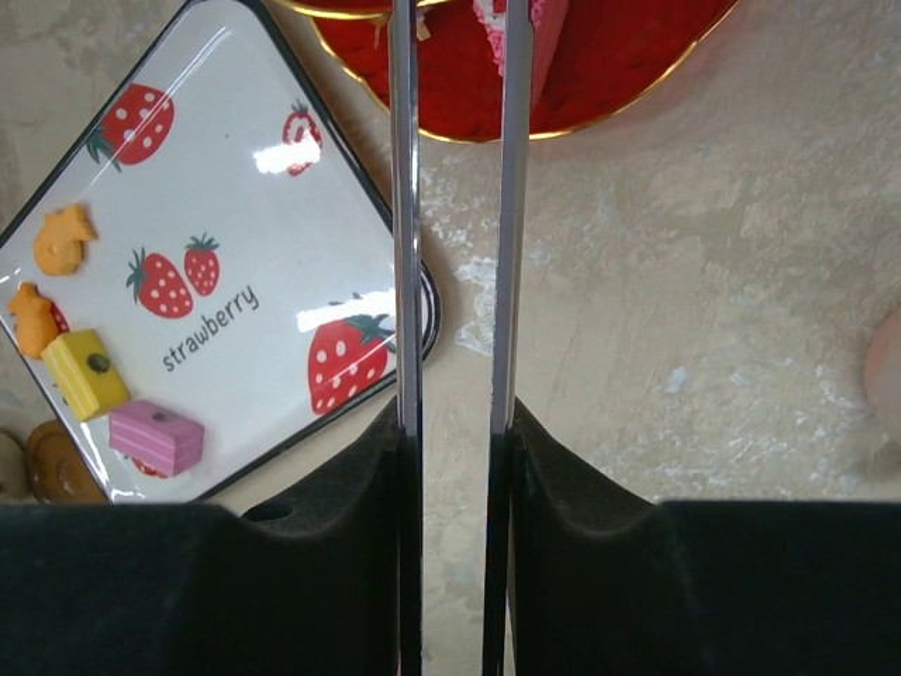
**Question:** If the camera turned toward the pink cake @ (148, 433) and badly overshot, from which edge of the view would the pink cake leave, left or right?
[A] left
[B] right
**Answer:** B

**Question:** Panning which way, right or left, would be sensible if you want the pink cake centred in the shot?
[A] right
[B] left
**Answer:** B

